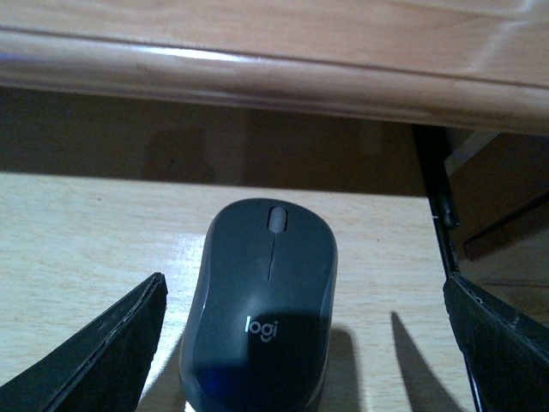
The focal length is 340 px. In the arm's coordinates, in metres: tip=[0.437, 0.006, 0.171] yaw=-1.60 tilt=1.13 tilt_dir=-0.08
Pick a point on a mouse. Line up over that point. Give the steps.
Mouse: pixel (262, 300)
Spot straight below the gripper: (291, 305)
Error right in the image: about -0.010 m
Error up in the image: about 0.001 m
Image right, in the arm's axes = (cos(yaw), sin(yaw)) = (cos(-1.60), sin(-1.60)) = (-0.029, -1.000)
Image up, in the arm's axes = (-sin(yaw), cos(yaw)) = (1.000, -0.029)
Move = error right * image right + error up * image up = -0.010 * (-0.029, -1.000) + 0.001 * (1.000, -0.029) = (0.001, 0.010) m
New position = tip + move = (0.437, 0.006) + (0.001, 0.010) = (0.438, 0.016) m
Distance to move = sqrt(0.001^2 + 0.010^2) = 0.010 m
Lined up before the move (within 0.02 m)? 0.010 < 0.02, so yes
